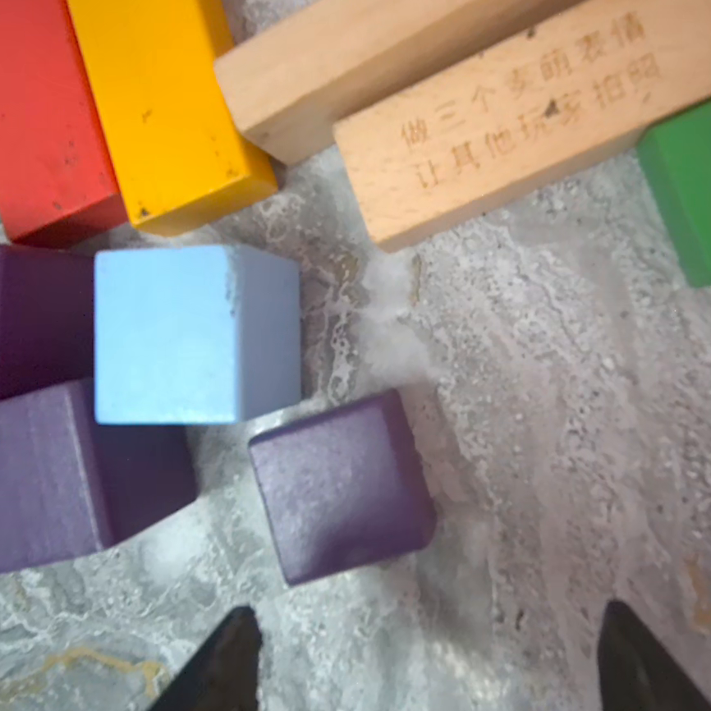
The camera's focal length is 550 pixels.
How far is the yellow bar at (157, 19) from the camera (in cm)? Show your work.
Actual size ≈ 3.2 cm
Opposite edges: (79, 43), (220, 1)
Size in the image = sqrt((220 - 79)^2 + (43 - 1)^2) = 147 px
Distance = focal length * actual size / size in the image = 550 * 3.2 / 147 = 12.0 cm
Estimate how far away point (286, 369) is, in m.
0.118
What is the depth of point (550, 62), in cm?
10.4
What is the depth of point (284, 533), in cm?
11.2
